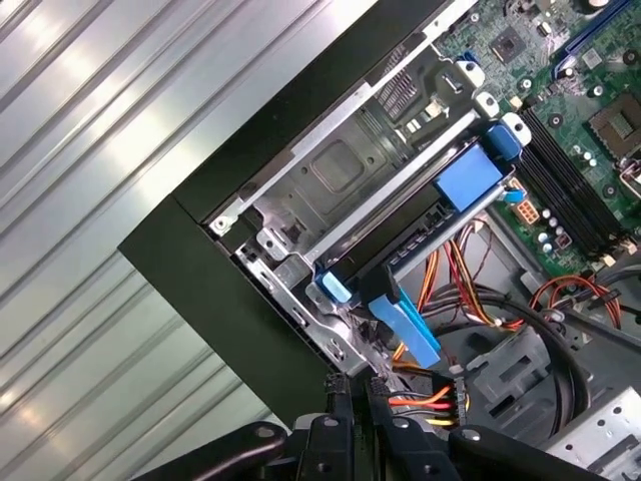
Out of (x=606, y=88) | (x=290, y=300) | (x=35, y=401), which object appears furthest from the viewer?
(x=35, y=401)

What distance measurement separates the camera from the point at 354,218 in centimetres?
19.5

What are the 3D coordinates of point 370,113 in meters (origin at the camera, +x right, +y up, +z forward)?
(0.042, 0.112, 0.337)

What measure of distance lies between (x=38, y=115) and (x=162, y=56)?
12.2 cm

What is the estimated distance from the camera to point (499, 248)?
347mm

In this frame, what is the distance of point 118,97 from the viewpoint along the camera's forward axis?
34.2cm

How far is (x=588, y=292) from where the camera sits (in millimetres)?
326

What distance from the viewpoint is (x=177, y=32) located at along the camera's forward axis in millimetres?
335

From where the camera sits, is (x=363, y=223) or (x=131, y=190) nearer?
(x=363, y=223)

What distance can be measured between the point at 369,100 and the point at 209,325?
9.06 inches

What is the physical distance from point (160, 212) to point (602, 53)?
36.0 centimetres

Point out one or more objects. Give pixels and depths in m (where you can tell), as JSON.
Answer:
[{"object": "disk", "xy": [421, 242], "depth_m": 0.201}, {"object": "cables", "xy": [433, 399]}]

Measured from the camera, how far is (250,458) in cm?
9.4

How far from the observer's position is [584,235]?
0.329 meters

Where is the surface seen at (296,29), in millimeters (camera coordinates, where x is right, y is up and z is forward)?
(-20, 184, 335)

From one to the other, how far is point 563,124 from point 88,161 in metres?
0.408

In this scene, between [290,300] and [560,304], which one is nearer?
[290,300]

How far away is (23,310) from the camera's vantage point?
36.3 centimetres
